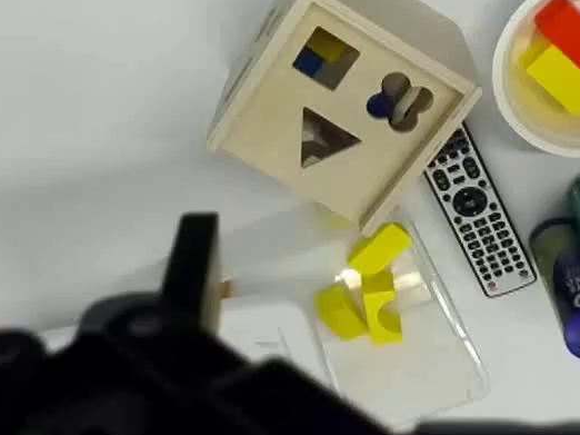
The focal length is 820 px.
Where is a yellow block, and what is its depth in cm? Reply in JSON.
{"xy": [335, 306], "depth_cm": 76.2}
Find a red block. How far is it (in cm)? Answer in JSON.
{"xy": [561, 22], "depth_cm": 62.2}
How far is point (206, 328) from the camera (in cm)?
12.7
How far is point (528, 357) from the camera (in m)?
0.81
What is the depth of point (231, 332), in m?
0.80
